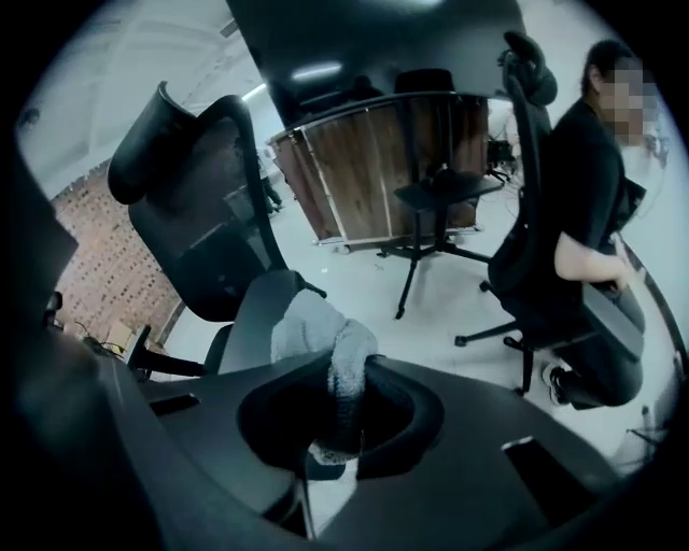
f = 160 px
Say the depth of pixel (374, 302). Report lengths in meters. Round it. It's about 1.06 meters away.
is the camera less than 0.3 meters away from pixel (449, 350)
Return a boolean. false
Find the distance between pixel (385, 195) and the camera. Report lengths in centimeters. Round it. Estimated at 95 centimeters.
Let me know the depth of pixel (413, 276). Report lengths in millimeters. 1093 millimeters, roughly.
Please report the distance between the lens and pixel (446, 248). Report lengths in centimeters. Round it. I'd say 103 centimeters.
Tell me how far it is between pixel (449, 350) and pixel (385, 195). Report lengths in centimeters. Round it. I'd say 97 centimeters.
